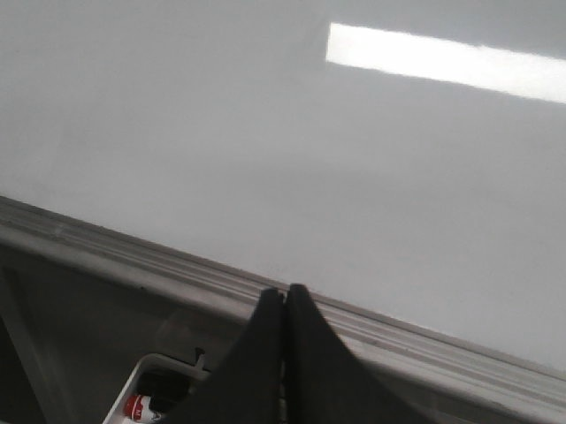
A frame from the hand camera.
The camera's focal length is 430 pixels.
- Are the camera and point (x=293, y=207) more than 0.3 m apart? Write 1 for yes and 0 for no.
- 0
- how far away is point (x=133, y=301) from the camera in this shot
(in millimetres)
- Roughly 201 mm from the viewpoint.
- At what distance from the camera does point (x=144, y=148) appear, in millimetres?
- Estimated at 193 mm.
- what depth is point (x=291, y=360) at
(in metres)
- 0.092 m or so.
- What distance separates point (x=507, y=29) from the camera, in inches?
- Close to 7.0 in.
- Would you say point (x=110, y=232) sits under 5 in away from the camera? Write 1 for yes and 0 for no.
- 0
